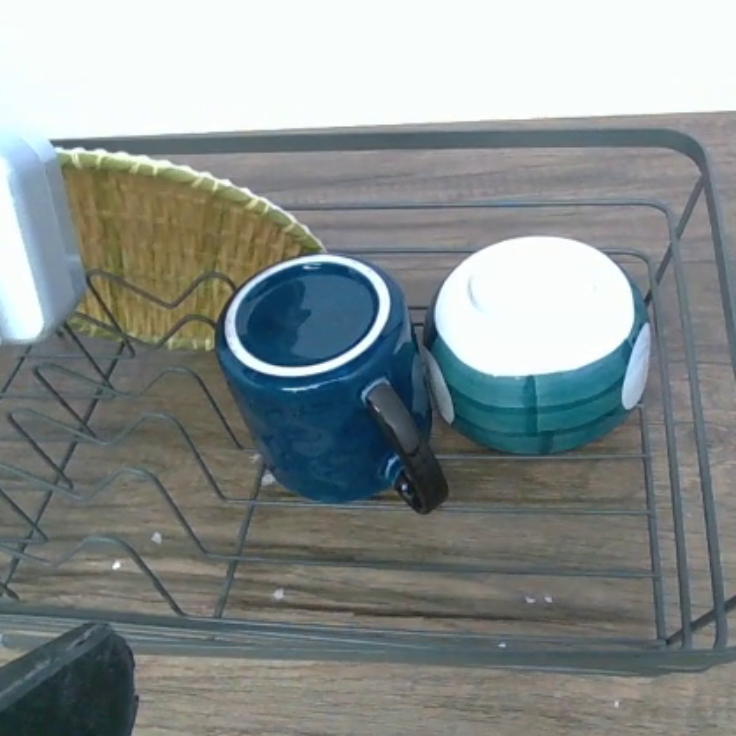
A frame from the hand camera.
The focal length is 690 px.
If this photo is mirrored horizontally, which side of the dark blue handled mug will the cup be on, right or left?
Left.
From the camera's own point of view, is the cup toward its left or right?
Right.
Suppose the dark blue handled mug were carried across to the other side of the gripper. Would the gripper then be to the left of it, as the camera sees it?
Yes.
